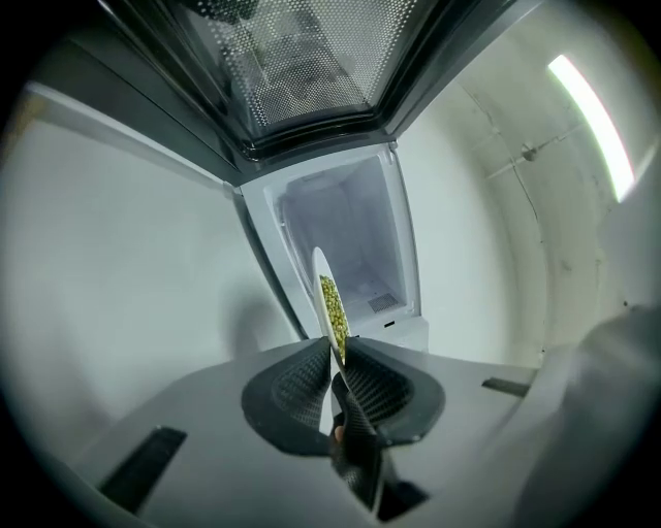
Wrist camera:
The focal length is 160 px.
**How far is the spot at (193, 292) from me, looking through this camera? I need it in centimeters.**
9.2

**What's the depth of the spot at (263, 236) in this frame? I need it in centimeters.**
21.7

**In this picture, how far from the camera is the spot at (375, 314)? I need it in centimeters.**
30.4

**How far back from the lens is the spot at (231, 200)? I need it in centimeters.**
19.2

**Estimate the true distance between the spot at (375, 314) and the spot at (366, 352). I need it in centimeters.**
23.8

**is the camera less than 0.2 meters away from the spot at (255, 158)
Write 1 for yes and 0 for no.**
1

